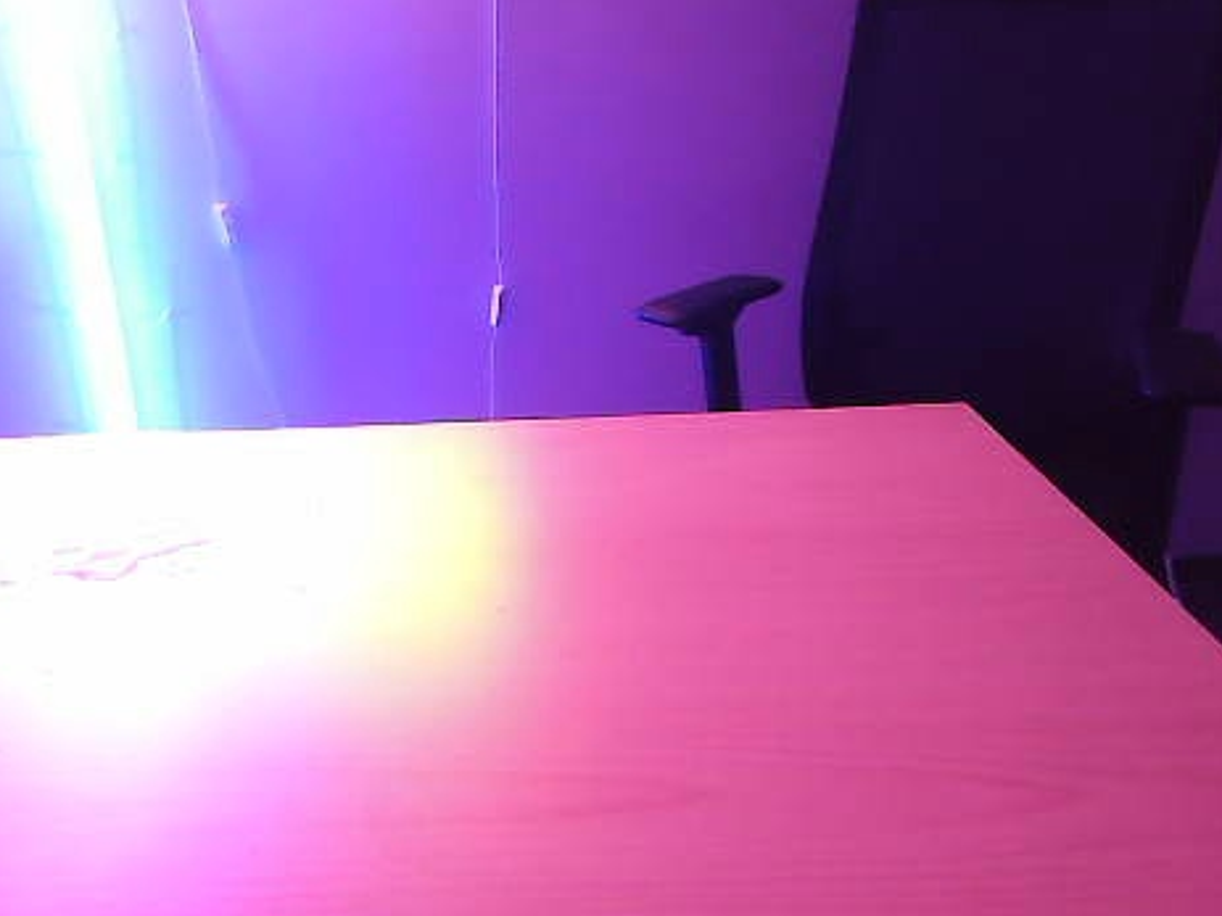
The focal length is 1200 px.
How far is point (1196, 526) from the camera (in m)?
2.031
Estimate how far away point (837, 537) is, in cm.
55.4
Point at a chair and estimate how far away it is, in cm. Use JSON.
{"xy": [1030, 212], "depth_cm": 140.5}
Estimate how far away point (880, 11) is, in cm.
150.7
